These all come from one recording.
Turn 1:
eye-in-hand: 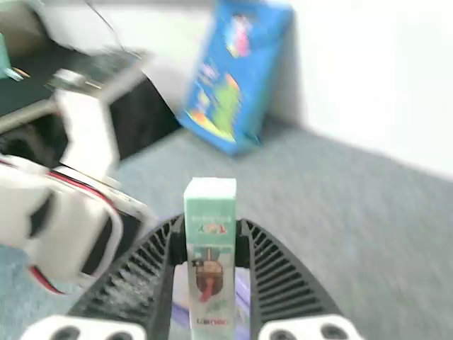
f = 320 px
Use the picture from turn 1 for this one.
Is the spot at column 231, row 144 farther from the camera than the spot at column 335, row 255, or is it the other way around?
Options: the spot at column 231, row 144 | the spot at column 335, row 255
the spot at column 231, row 144
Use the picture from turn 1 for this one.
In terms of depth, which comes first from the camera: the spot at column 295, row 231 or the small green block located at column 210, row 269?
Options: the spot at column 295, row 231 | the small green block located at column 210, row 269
the small green block located at column 210, row 269
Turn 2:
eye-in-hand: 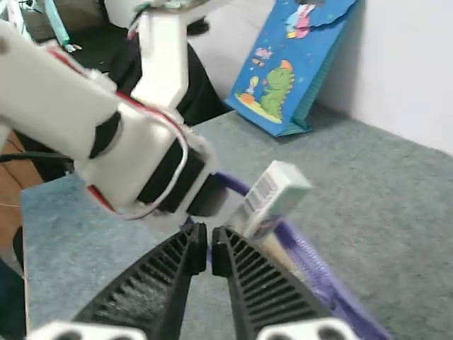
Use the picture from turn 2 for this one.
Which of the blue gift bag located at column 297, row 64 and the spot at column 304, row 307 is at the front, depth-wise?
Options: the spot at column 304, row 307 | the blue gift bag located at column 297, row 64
the spot at column 304, row 307
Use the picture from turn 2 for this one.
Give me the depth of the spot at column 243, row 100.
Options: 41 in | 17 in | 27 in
27 in
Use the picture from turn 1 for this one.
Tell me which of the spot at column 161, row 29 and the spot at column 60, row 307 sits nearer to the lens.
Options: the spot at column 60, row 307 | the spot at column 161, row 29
the spot at column 60, row 307
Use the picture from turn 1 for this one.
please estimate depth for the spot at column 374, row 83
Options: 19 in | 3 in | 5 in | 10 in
19 in
